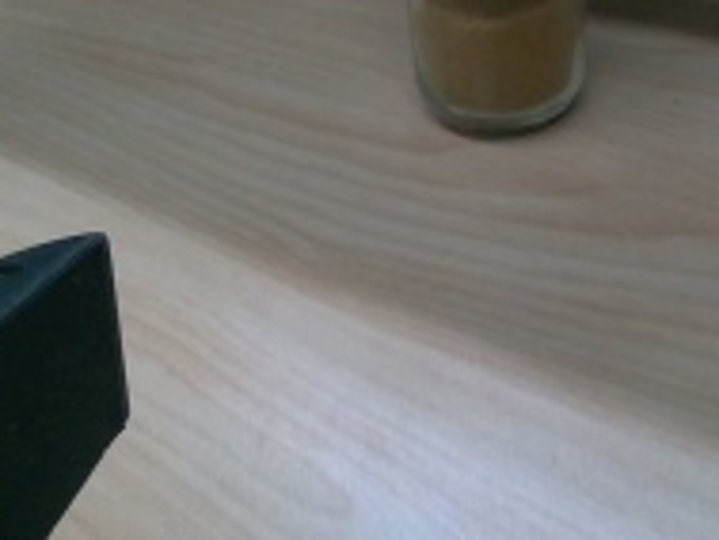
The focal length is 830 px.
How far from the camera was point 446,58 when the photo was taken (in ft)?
0.744

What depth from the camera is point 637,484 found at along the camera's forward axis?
15.3 cm

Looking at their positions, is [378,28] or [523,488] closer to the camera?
[523,488]

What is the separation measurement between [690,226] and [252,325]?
110mm

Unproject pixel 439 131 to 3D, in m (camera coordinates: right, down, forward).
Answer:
(0.024, -0.041, 0.243)

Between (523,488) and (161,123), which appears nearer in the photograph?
(523,488)

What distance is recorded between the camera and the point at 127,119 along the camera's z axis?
26.5 cm

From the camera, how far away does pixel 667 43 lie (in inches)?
10.52

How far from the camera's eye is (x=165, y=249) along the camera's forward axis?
218 millimetres

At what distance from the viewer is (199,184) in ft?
0.775

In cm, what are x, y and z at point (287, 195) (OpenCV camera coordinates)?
(-1.9, -2.0, 22.8)

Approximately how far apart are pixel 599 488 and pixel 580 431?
0.042 feet

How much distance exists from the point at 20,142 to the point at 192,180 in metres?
0.063

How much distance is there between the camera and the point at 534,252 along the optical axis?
200mm

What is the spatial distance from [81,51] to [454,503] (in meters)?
0.224

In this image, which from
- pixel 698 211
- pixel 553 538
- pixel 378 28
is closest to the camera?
pixel 553 538

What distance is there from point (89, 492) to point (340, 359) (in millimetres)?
55

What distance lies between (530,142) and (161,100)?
0.396ft

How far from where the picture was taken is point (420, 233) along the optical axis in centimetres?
21.1

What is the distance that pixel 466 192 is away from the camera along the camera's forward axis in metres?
0.220

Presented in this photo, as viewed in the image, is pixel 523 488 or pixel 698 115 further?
pixel 698 115

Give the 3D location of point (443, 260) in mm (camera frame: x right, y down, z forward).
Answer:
(21, -2, 203)

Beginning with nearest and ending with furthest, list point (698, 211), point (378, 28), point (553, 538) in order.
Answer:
point (553, 538)
point (698, 211)
point (378, 28)
